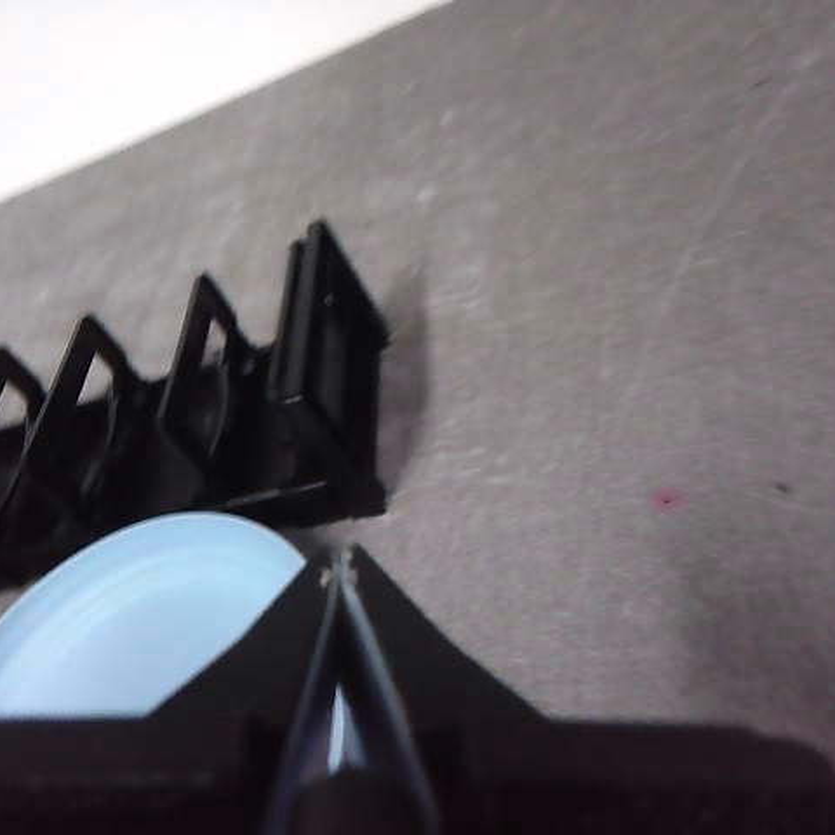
Question: What distance is the blue plate near (119, 625) from the robot's fingertips? [cm] Round it. Leave out the unit.
Answer: 26

